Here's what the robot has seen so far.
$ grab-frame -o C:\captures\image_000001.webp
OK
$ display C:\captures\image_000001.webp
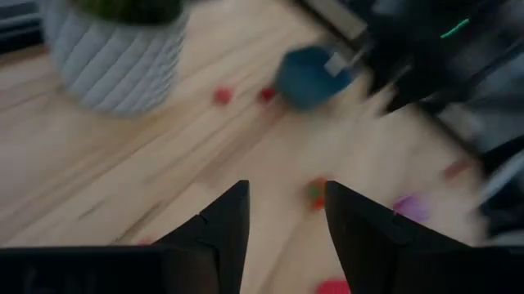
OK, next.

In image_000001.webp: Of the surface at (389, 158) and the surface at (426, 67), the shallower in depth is the surface at (426, 67).
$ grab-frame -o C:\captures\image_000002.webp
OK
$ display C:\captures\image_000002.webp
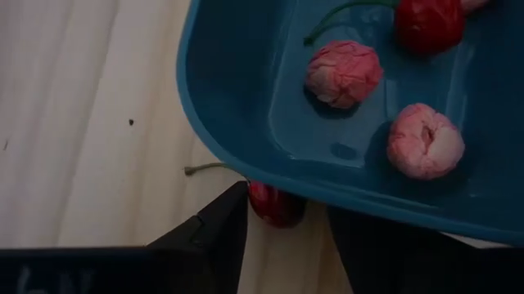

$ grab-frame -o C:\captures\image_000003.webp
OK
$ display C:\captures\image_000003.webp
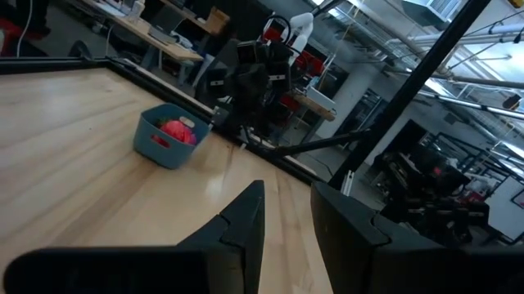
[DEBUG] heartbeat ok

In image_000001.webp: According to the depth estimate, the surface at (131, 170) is 29.3 cm from the camera.
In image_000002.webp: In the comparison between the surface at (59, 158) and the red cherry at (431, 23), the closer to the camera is the red cherry at (431, 23).
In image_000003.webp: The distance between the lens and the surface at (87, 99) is 49.0 cm.
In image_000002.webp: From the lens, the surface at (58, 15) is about 13.6 cm away.
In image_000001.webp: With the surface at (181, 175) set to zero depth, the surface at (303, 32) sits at 30.4 cm.
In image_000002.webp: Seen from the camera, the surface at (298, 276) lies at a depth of 10.2 cm.
